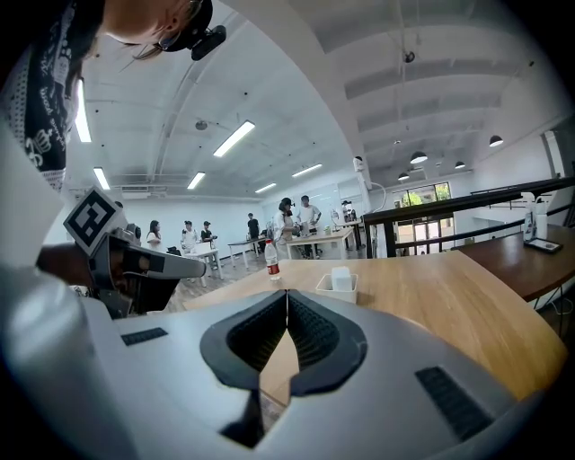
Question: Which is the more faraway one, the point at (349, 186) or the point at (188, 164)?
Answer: point at (349, 186)

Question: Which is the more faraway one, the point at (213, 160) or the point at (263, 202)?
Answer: point at (263, 202)

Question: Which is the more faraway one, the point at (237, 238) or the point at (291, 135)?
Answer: point at (237, 238)

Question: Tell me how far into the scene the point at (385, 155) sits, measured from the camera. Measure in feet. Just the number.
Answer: 14.3

